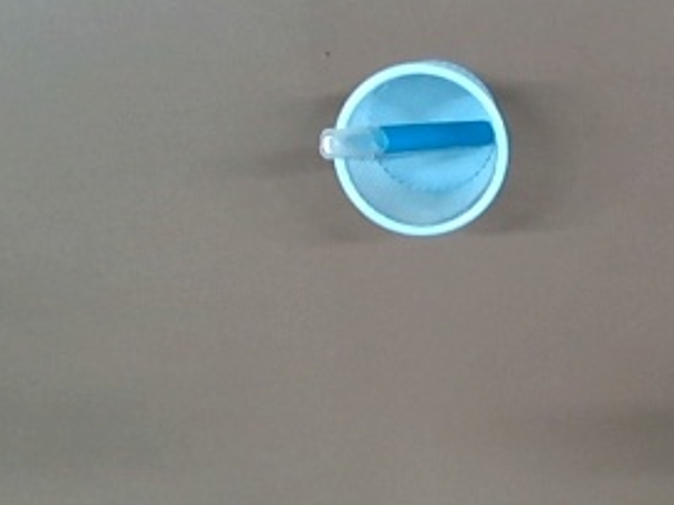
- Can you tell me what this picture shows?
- A round white container, seen from above, holds a blue pen-like item with a clear end that pokes out over the rim.
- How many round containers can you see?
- Just one.
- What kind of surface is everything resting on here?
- It is a plain, smooth-looking greyish-brown surface.
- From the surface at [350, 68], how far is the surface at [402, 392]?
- Approximately 21 centimeters
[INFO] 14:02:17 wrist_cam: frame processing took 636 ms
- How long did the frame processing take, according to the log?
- 636 ms
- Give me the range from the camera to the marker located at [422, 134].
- Approximately 53 centimeters
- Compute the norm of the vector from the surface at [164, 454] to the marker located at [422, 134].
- Approximately 30 centimeters
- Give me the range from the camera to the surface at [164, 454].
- Approximately 68 centimeters
